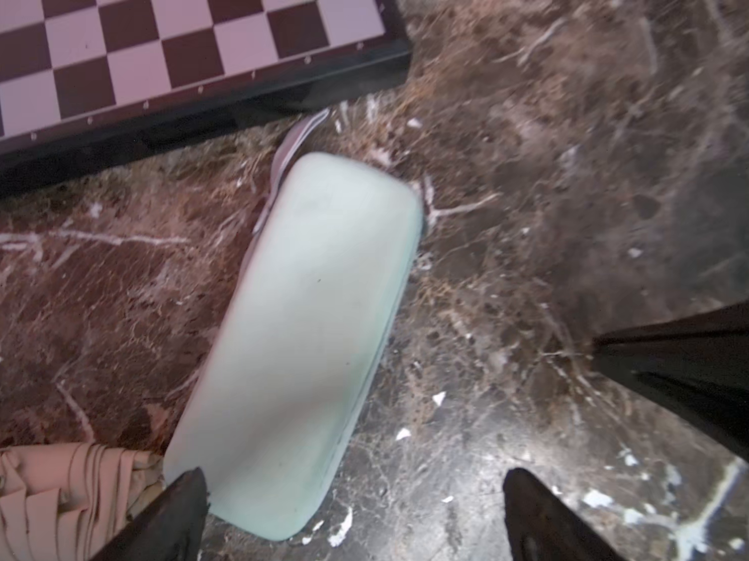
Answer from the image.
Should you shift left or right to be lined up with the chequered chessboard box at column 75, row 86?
left
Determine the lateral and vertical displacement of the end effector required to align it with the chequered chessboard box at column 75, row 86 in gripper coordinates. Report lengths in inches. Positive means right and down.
[-6.3, -3.9]
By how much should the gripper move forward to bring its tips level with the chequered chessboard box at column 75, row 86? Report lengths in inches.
6.5
